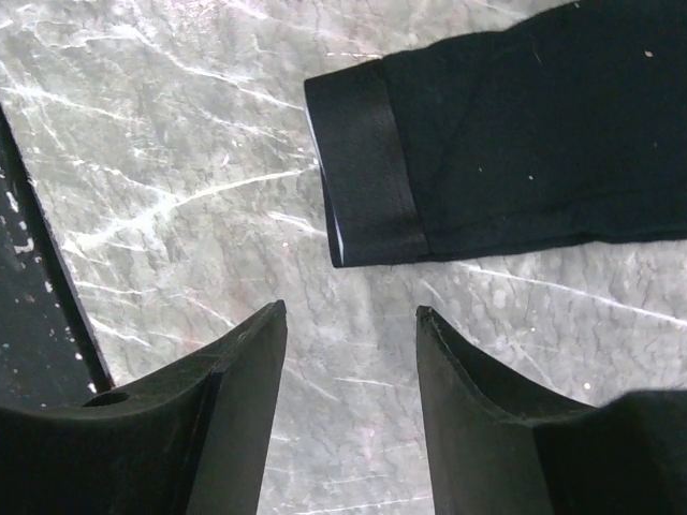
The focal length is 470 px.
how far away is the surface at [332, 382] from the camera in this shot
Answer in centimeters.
In this image, the depth of the surface at [332, 382] is roughly 24.7 centimeters.

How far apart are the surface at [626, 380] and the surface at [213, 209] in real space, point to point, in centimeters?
The real-world distance between the surface at [626, 380] and the surface at [213, 209] is approximately 22.6 centimeters.

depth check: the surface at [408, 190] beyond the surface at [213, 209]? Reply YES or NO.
NO.

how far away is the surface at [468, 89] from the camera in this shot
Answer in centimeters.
The surface at [468, 89] has a depth from the camera of 16.9 centimeters.

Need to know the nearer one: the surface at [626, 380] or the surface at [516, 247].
Checking the surface at [626, 380] against the surface at [516, 247], the one with less depth is the surface at [516, 247].

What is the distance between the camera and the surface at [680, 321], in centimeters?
From where the picture was taken, the surface at [680, 321] is about 22.2 centimeters away.

